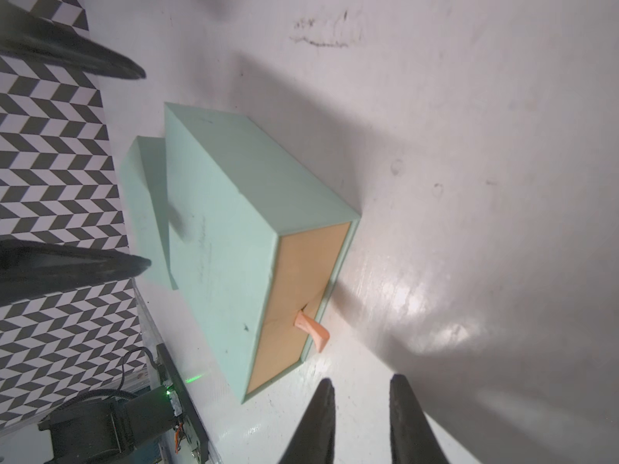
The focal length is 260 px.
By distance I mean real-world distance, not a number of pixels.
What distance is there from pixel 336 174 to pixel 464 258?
0.05 meters

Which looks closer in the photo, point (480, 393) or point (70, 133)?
point (480, 393)

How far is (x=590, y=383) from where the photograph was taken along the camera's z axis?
51mm

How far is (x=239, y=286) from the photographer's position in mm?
99

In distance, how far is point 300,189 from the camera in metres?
0.10

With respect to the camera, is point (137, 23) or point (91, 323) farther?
point (91, 323)

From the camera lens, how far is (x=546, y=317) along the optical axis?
0.183ft

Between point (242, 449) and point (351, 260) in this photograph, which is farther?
point (242, 449)

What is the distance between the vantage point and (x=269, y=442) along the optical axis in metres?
0.19

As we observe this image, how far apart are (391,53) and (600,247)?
68 mm

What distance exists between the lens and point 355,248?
0.317ft

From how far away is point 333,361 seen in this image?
119 millimetres

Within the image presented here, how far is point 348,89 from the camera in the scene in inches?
3.45

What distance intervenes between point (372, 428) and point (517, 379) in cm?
6.8

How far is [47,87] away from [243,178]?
548mm

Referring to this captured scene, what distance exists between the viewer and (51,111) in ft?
1.50

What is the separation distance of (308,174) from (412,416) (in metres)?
0.08

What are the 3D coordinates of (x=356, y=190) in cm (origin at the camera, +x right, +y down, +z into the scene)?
(1.7, -1.4, 9.1)

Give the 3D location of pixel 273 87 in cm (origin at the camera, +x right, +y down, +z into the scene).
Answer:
(-1.5, -5.9, 11.8)

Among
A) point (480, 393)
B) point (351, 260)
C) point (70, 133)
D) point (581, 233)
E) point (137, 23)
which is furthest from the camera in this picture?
point (70, 133)

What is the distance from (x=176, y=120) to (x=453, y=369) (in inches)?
5.38

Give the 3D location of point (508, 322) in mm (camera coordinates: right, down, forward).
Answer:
(51, 22, 62)

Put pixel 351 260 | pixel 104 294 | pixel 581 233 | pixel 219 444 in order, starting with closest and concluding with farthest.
pixel 581 233 < pixel 351 260 < pixel 219 444 < pixel 104 294
